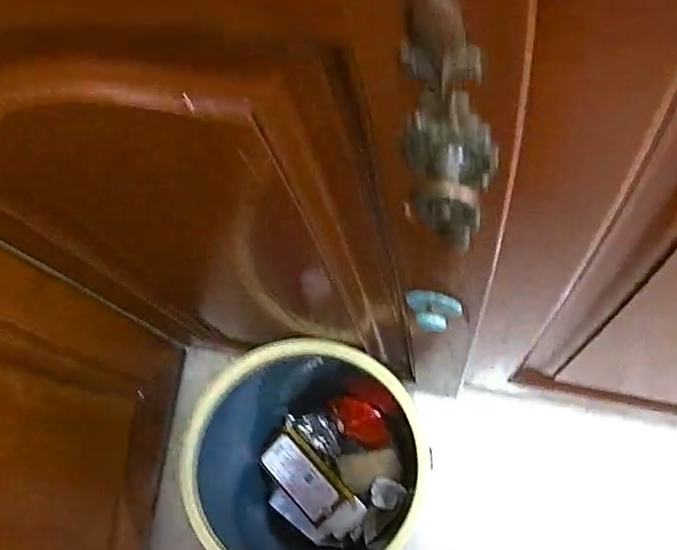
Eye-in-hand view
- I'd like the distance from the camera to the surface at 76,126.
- about 24.7 centimetres
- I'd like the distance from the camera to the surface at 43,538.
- about 49.6 centimetres
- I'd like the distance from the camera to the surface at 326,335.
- about 57.9 centimetres
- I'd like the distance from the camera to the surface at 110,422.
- about 61.8 centimetres
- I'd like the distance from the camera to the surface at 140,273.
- about 48.4 centimetres
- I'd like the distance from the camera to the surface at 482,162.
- about 21.5 centimetres
